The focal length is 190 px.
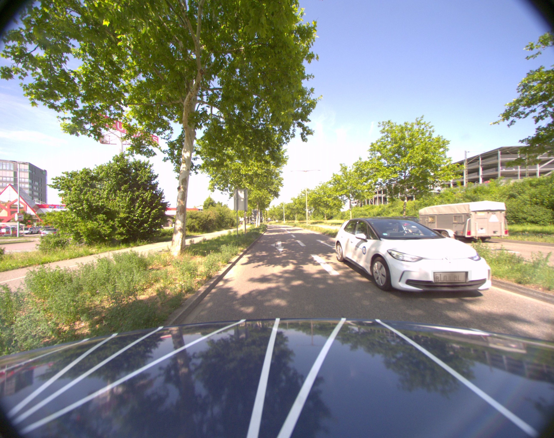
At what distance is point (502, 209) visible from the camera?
29.6 ft

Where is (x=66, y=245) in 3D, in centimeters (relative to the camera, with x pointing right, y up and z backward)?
(-1106, -125, -1017)

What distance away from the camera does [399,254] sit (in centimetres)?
428

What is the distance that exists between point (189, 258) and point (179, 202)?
6.86ft

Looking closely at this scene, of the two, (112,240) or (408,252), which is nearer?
(408,252)

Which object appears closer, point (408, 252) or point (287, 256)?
point (408, 252)

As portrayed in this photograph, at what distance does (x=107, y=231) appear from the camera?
11.6m

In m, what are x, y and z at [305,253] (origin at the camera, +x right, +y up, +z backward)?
(1.33, -1.56, -9.39)

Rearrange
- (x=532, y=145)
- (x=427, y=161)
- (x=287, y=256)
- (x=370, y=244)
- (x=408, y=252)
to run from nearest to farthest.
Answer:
(x=408, y=252) → (x=370, y=244) → (x=287, y=256) → (x=532, y=145) → (x=427, y=161)

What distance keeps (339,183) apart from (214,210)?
23.6 meters

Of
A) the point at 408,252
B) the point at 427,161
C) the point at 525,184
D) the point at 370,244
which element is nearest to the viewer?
the point at 408,252

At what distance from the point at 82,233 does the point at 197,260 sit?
848 centimetres

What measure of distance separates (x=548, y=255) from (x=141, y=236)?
22077mm

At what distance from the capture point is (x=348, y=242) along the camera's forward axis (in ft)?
19.1

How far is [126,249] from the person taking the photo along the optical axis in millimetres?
12158

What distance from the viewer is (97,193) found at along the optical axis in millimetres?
13322

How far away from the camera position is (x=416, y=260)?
13.6 feet

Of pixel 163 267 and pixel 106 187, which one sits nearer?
pixel 163 267

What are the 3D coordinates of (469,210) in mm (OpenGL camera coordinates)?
(10090, 584, -10240)

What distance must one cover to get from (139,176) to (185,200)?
32.9 feet

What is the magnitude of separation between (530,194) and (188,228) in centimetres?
3906

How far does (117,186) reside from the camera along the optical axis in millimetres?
13790

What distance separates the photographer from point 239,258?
7.97 m
